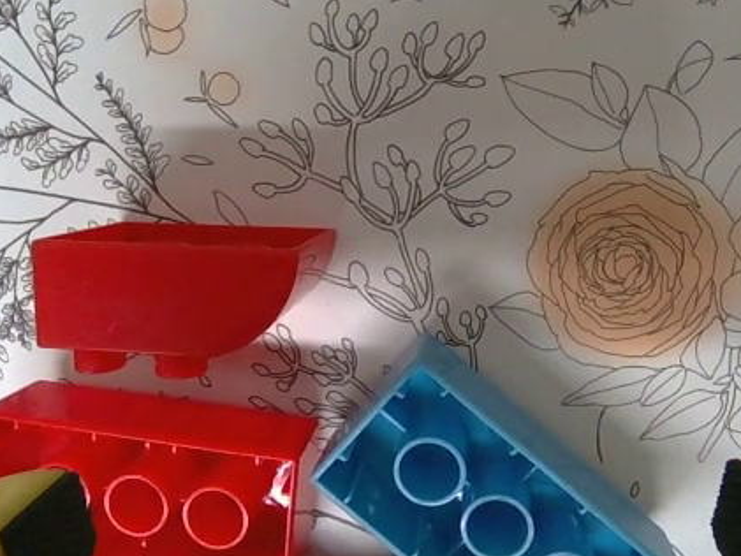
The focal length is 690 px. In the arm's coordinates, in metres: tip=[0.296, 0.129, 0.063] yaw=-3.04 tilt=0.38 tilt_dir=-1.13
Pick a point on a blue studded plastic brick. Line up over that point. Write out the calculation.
Blue studded plastic brick: at (504, 514)
Where the gripper would land: (424, 412)
Gap right in the picture ≈ 0.014 m
Gap up in the picture ≈ -0.020 m
Picture right, in the arm's axes = (cos(yaw), sin(yaw)) = (cos(-3.04), sin(-3.04)) = (-0.995, -0.101)
Picture up, in the arm's axes = (-sin(yaw), cos(yaw)) = (0.101, -0.995)
Move = gap right × picture right + gap up × picture up = 0.014 × (-0.995, -0.101) + (-0.020) × (0.101, -0.995) = (-0.016, 0.018) m
Target = tip + move = (0.296, 0.129) + (-0.016, 0.018) = (0.280, 0.147) m
Distance to move = √((-0.016)² + 0.018²) = 0.024 m
Lined up before moving (within 0.02 m)? 0.024 ≥ 0.02, so no
